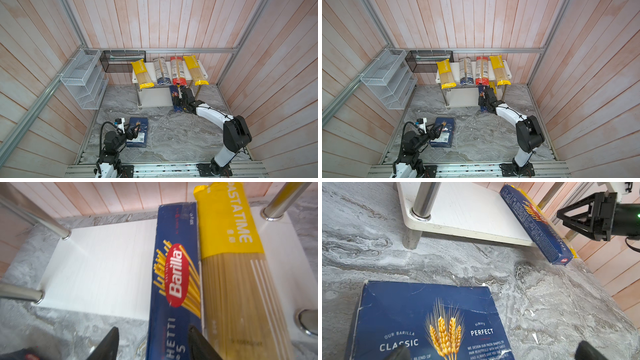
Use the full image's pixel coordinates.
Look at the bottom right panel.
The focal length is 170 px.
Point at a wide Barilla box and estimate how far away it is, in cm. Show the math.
Pixel: (417, 321)
Edges: (348, 338), (510, 348)
Span in pixels = √((510 - 348)² + (348 - 338)²) = 162 px
Real span ≈ 14.4 cm
Distance = focal length × real span / span in pixels = 170 × 14.4 / 162 = 15.1 cm
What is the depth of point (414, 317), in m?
0.155
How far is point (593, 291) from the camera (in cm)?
61.2
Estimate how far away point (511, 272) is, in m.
0.408
